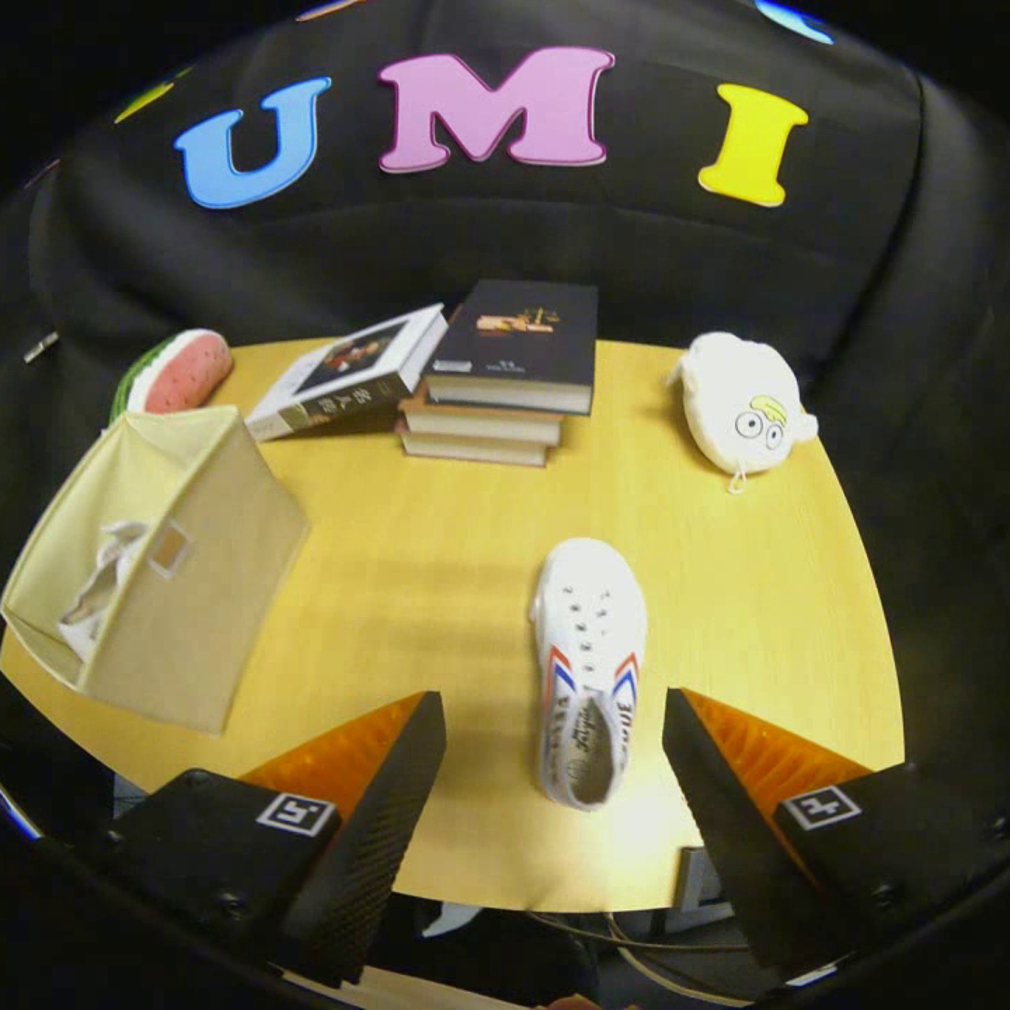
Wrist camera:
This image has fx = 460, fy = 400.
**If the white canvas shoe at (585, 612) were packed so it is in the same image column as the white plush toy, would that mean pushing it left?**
no

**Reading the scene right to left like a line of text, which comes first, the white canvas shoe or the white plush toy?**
the white plush toy

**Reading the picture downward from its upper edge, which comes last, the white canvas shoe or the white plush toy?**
the white canvas shoe

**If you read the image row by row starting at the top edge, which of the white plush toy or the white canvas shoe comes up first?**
the white plush toy

